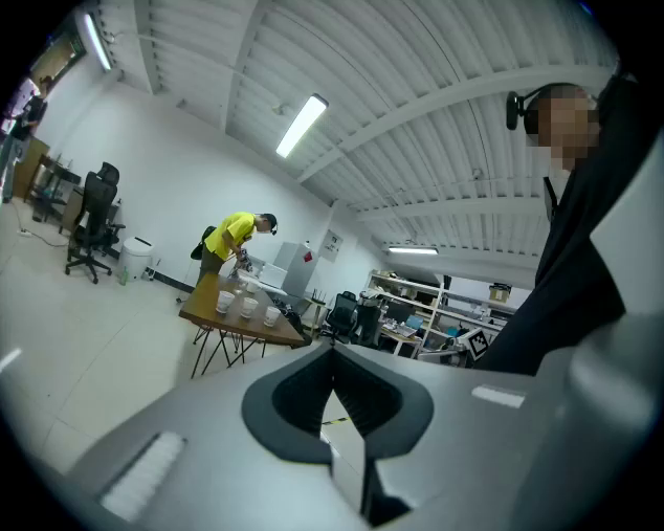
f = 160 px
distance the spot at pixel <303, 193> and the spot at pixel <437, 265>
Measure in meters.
~3.60 meters
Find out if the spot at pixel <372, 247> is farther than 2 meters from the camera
yes
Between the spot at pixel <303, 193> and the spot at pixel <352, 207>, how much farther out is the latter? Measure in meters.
~0.50 meters
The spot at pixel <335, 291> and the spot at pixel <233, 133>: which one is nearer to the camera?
the spot at pixel <233, 133>
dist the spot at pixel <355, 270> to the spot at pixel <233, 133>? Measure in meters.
~3.96 meters
